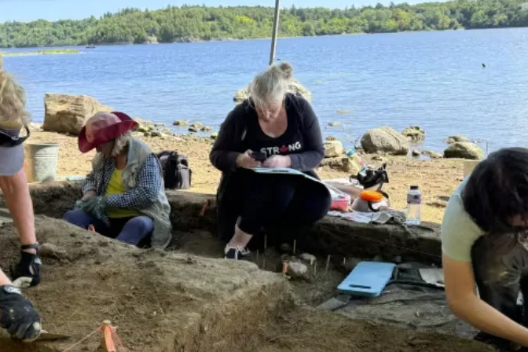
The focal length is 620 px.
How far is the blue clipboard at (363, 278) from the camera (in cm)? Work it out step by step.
Opposite edges: (337, 289), (395, 265)
Physical size ≈ 38.9 cm
Apparent size = √((395 − 337)² + (289 − 265)²) = 63 px
Depth = focal length × physical size ÷ apparent size = 620 × 38.9 ÷ 63 = 382.8 cm
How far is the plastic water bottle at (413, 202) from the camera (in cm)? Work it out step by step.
Opposite edges: (414, 185), (413, 224)
Physical size ≈ 29.5 cm
Apparent size = √((414 − 413)² + (224 − 185)²) = 39 px
Depth = focal length × physical size ÷ apparent size = 620 × 29.5 ÷ 39 = 469.0 cm
